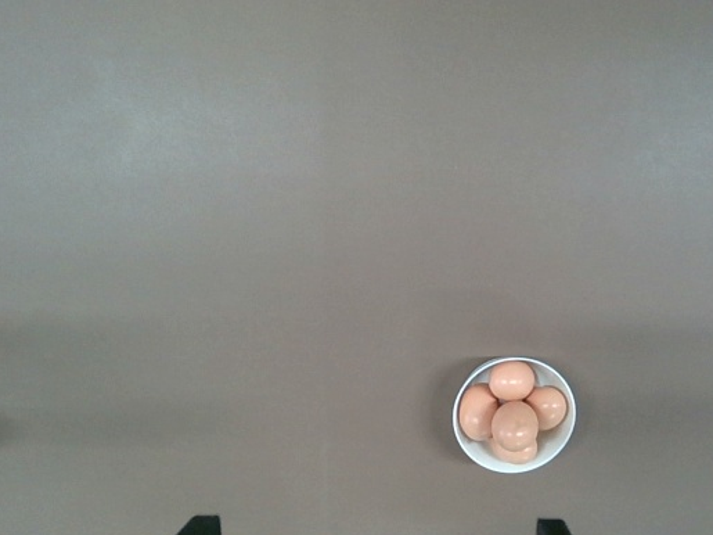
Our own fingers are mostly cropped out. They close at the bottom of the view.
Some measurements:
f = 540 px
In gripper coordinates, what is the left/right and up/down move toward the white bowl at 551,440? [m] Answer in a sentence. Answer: To line the gripper up with the white bowl at 551,440 in its own frame, it should move 0.145 m right and 0.086 m down.
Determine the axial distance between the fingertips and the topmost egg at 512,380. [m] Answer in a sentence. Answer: Measured along the approach axis, the fingertips are short of the topmost egg at 512,380 by 0.341 m.
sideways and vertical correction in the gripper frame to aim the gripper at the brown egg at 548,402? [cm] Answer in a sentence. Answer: The in-plane displacement from the gripper axis to the brown egg at 548,402 amounts to 13.8 cm right and 4.5 cm down.
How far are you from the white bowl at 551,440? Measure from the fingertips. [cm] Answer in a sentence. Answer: Measured from the fingertips, the white bowl at 551,440 is 39.4 cm away.
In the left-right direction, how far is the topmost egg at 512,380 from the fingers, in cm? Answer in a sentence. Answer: The side offset from the fingertips to the topmost egg at 512,380 works out to 10.3 cm right.
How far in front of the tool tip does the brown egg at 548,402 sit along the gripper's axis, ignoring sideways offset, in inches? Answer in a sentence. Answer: Along the tool axis, the brown egg at 548,402 sits beyond the tool tip by 13.5 in.
